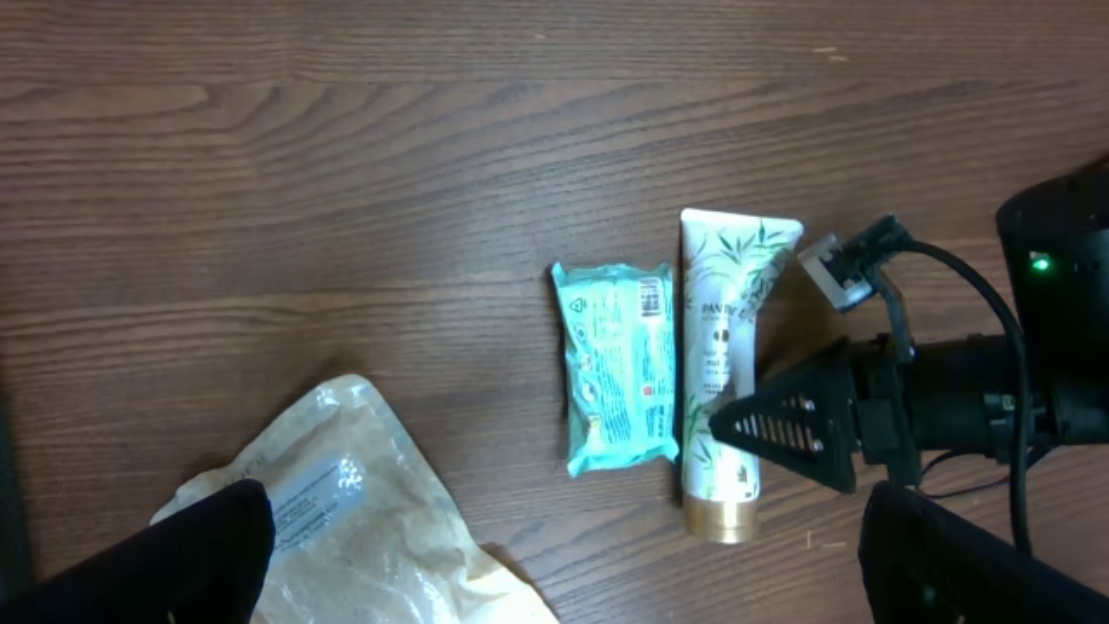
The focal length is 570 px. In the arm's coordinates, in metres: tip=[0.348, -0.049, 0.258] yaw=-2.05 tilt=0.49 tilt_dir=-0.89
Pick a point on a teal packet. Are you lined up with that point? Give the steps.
Teal packet: at (619, 366)
Spot straight below the gripper: (466, 361)
Error right in the image ~ 0.092 m
Error up in the image ~ -0.002 m
Image right, in the arm's axes = (cos(yaw), sin(yaw)) = (cos(-2.05), sin(-2.05)) = (-0.461, -0.887)
Image up, in the arm's axes = (-sin(yaw), cos(yaw)) = (0.887, -0.461)
Move = error right * image right + error up * image up = 0.092 * (-0.461, -0.887) + (-0.002) * (0.887, -0.461) = (-0.044, -0.081) m
Goal = tip + move = (0.348, -0.049) + (-0.044, -0.081) = (0.304, -0.130) m
Length of the move = sqrt((-0.044)**2 + (-0.081)**2) = 0.092 m
Lined up (within 0.02 m)? 0.092 >= 0.02, so no
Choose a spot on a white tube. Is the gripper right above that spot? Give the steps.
White tube: at (714, 366)
Spot straight below the gripper: (466, 361)
Error right in the image ~ 0.149 m
Error up in the image ~ 0.000 m
Image right, in the arm's axes = (cos(yaw), sin(yaw)) = (cos(-2.05), sin(-2.05)) = (-0.461, -0.887)
Image up, in the arm's axes = (-sin(yaw), cos(yaw)) = (0.887, -0.461)
Move = error right * image right + error up * image up = 0.149 * (-0.461, -0.887) + 0.000 * (0.887, -0.461) = (-0.069, -0.132) m
Goal = tip + move = (0.348, -0.049) + (-0.069, -0.132) = (0.279, -0.181) m
Length of the move = sqrt((-0.069)**2 + (-0.132)**2) = 0.149 m
Lined up (within 0.02 m)? 0.149 >= 0.02, so no
